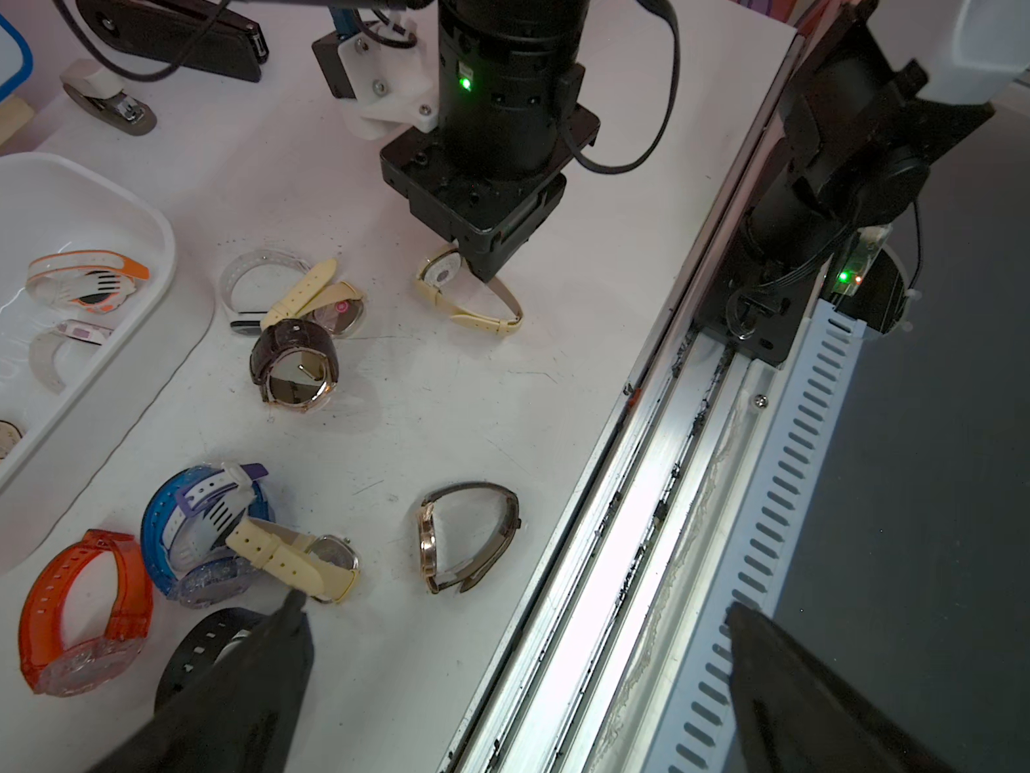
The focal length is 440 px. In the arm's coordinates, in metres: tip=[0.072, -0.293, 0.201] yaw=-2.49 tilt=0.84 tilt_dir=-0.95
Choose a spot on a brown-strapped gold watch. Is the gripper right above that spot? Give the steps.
Brown-strapped gold watch: pixel (466, 537)
Where the gripper would land: (502, 593)
Gap right in the image ≈ -0.023 m
Gap up in the image ≈ 0.031 m
Image right, in the arm's axes = (cos(yaw), sin(yaw)) = (cos(-2.49), sin(-2.49)) = (-0.795, -0.606)
Image up, in the arm's axes = (-sin(yaw), cos(yaw)) = (0.606, -0.795)
Move = gap right × image right + gap up × image up = -0.023 × (-0.795, -0.606) + 0.031 × (0.606, -0.795) = (0.037, -0.011) m
New position = tip + move = (0.072, -0.293) + (0.037, -0.011) = (0.109, -0.304) m
Distance to move = √(0.037² + (-0.011)²) = 0.039 m
Lined up (within 0.02 m)? 0.039 ≥ 0.02, so no
